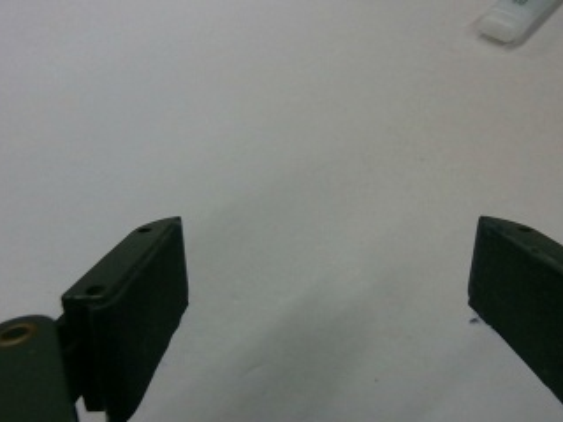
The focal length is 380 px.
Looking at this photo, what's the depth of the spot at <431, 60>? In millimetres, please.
~222 millimetres
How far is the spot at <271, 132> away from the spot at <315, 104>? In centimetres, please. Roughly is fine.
~3 centimetres
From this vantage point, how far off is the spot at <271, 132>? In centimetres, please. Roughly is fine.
~19 centimetres
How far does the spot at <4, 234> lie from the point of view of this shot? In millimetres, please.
~169 millimetres
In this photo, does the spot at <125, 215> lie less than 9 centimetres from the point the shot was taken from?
No
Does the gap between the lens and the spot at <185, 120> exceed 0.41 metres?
No
